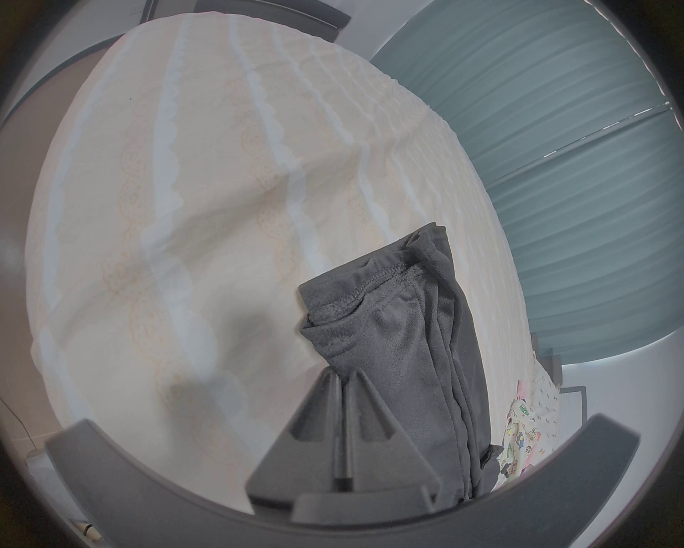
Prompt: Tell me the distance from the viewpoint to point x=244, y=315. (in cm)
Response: 8.0 cm.

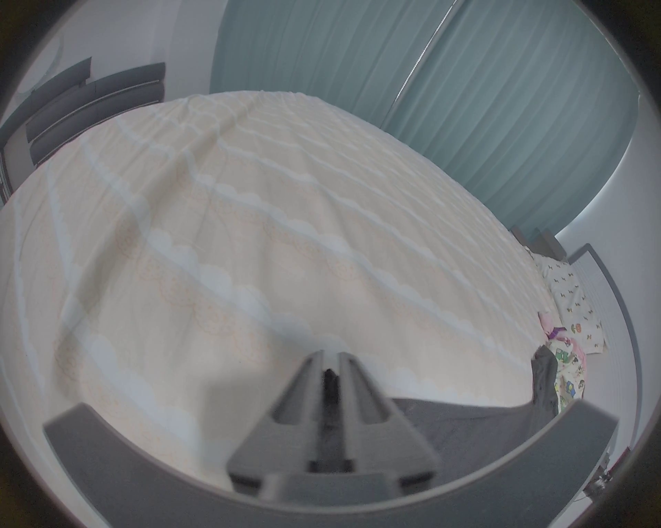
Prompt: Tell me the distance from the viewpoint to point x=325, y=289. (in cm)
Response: 12.3 cm.

